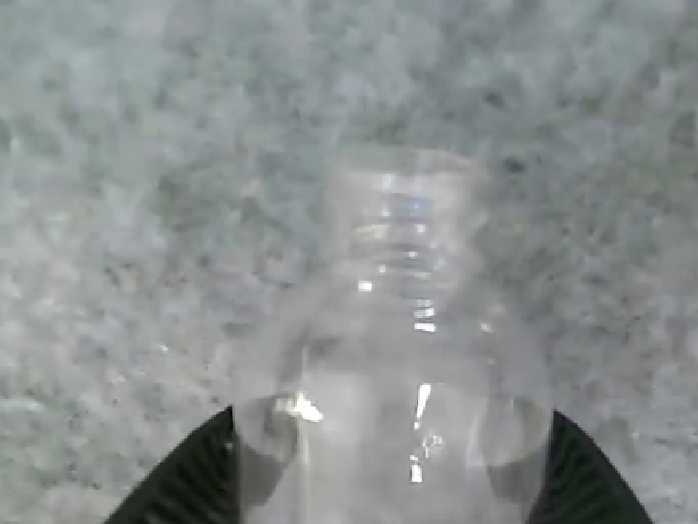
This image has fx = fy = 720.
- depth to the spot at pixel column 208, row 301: 124 millimeters
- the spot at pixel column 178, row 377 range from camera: 131 millimeters
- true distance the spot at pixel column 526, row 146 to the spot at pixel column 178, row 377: 72 millimeters
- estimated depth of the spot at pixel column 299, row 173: 113 millimeters
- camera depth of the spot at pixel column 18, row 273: 127 millimeters
